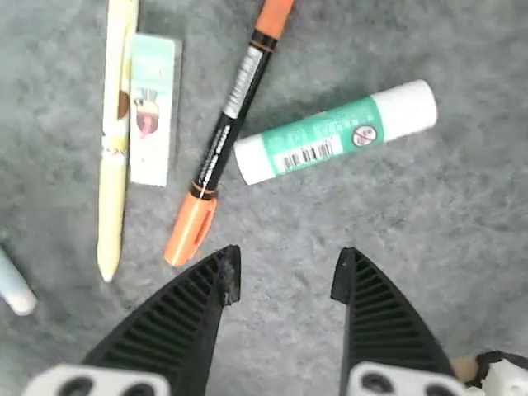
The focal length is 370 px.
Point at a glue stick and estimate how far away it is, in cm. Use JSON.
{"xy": [334, 133], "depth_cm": 14.8}
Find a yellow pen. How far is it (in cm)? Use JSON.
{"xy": [114, 140], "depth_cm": 15.9}
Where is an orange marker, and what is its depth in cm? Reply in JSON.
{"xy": [227, 140], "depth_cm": 16.1}
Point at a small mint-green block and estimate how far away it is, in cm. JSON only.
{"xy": [154, 108], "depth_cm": 14.7}
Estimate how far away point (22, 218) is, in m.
0.185
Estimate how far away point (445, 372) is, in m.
0.078
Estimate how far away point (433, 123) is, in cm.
14.9
